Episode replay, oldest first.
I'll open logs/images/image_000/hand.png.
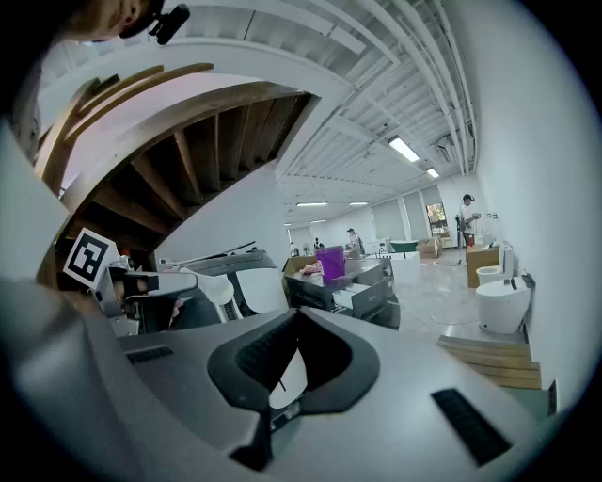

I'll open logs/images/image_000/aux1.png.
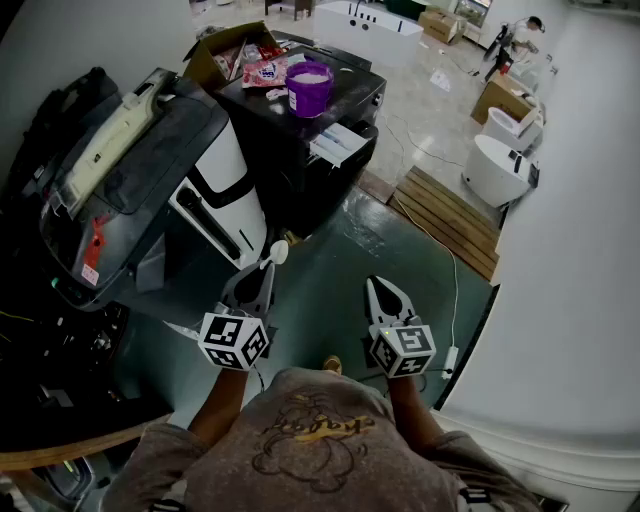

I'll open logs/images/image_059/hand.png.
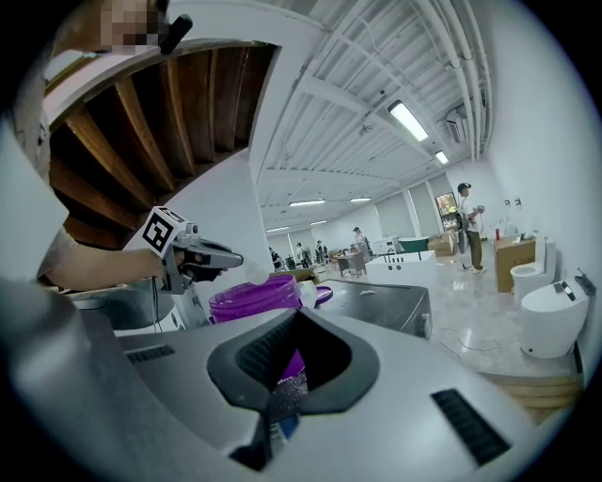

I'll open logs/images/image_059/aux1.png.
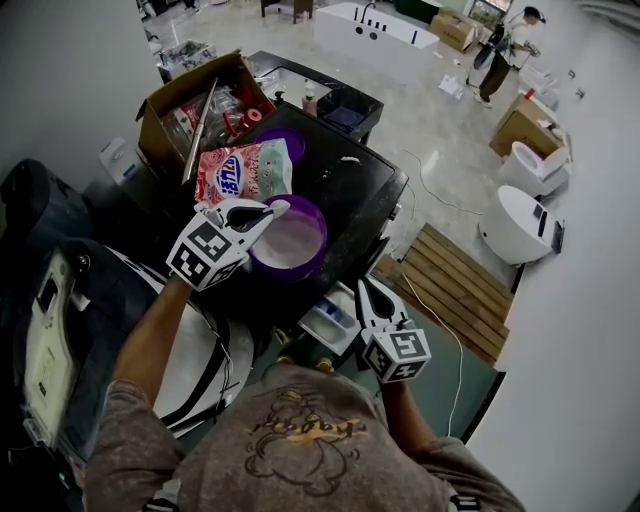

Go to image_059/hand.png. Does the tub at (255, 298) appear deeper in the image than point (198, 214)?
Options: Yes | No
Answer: No
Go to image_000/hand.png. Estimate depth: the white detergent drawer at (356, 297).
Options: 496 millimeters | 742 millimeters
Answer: 496 millimeters
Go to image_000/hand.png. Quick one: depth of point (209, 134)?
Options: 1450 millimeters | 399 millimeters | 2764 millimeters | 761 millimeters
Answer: 761 millimeters
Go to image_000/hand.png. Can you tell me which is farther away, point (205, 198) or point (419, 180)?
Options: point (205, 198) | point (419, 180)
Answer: point (419, 180)
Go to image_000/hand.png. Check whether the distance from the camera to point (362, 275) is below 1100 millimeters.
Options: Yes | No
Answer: Yes
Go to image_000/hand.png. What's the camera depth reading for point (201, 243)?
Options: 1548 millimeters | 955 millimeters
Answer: 1548 millimeters
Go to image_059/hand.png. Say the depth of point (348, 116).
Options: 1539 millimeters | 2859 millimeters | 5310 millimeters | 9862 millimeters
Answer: 1539 millimeters
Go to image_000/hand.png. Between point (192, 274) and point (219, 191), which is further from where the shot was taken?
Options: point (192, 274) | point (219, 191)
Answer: point (219, 191)
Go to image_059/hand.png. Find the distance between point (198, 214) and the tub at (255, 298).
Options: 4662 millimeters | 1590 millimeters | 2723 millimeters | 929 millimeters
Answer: 1590 millimeters
